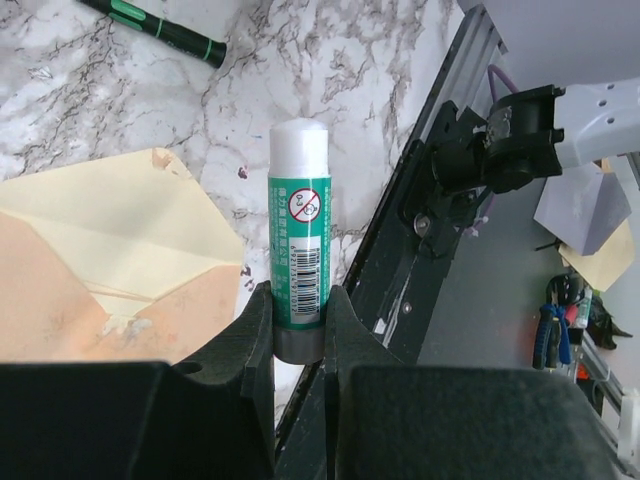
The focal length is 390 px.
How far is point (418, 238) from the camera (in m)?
0.454
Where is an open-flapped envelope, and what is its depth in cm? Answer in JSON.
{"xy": [121, 257], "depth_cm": 25.4}
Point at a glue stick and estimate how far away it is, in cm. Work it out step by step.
Location: (298, 165)
Opposite edges: (299, 118), (299, 364)
Apparent size = 364 - 118 = 246 px
Actual size ≈ 7.5 cm
Depth = focal length · actual size / apparent size = 390 · 7.5 / 246 = 11.9 cm
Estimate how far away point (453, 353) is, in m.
0.484
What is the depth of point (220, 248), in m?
0.300
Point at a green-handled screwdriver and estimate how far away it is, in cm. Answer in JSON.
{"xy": [190, 42], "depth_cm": 28.2}
